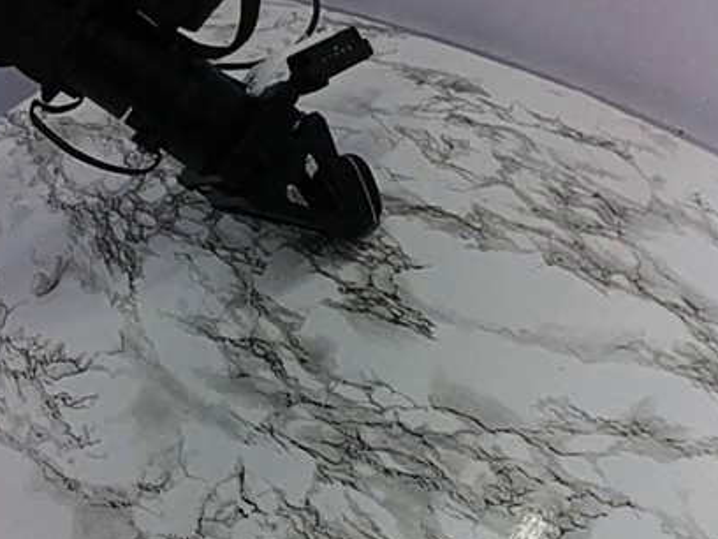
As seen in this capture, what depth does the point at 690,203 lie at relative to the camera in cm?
43.1

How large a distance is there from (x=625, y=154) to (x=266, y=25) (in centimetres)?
42.6

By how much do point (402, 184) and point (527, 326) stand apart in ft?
0.500

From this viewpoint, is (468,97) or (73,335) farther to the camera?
(468,97)

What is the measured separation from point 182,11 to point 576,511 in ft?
1.074

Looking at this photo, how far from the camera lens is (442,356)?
34.6cm

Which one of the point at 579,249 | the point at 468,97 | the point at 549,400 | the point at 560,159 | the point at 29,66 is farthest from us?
the point at 468,97

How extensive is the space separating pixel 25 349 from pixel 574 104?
0.498m

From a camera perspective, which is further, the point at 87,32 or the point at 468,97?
the point at 468,97

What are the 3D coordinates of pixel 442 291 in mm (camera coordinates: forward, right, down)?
(380, 53, 14)

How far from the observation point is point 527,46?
58.0cm

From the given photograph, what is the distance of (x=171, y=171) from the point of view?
1.585ft

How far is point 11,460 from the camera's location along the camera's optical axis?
308 millimetres

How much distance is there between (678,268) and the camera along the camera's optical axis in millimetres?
385

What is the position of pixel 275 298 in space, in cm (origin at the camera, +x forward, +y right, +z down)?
(38.3, -5.3, 1.8)

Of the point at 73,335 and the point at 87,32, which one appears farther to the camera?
the point at 73,335

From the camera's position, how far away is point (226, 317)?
1.228 feet

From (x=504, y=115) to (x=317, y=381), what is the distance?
304 millimetres

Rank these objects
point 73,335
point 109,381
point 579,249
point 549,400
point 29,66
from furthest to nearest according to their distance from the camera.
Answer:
point 579,249, point 73,335, point 109,381, point 549,400, point 29,66

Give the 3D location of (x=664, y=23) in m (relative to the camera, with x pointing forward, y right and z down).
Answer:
(0.467, 0.272, -0.222)

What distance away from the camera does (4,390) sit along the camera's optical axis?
342 mm

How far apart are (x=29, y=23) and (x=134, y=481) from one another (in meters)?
0.245

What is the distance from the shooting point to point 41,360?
14.07 inches
